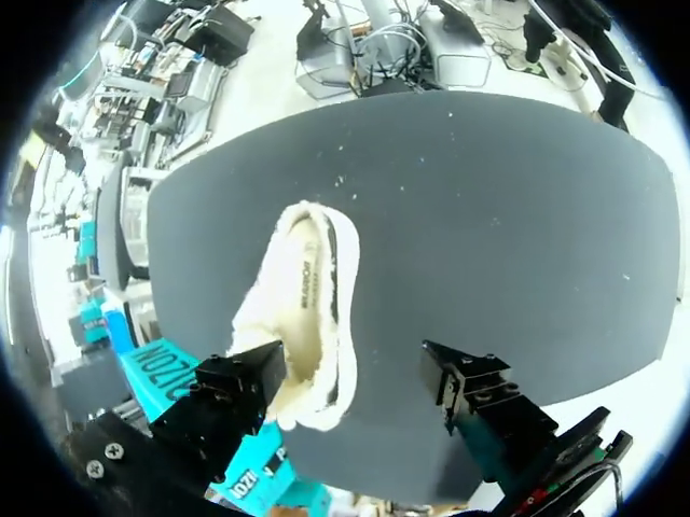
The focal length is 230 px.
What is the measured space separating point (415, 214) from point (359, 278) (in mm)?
85

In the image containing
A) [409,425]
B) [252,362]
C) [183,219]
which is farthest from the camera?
[183,219]

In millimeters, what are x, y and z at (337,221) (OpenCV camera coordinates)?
(-12, -39, 202)

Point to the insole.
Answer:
(314, 303)

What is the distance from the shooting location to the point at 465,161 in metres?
0.186

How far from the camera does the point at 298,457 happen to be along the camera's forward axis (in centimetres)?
31.6

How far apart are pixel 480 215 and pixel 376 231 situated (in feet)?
0.341

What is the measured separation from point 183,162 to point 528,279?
2.232 m

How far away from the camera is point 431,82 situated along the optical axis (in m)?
0.694

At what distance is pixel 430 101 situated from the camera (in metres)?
0.187

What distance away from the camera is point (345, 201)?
0.756ft

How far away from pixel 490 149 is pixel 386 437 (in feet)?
1.231

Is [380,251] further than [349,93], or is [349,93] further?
[349,93]

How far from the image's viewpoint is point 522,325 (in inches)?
7.14

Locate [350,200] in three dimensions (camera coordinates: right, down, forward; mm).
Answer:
(0, -65, 229)

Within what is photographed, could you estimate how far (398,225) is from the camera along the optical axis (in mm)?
216

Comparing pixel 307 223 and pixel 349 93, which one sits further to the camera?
pixel 349 93

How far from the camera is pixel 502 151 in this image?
17.1cm
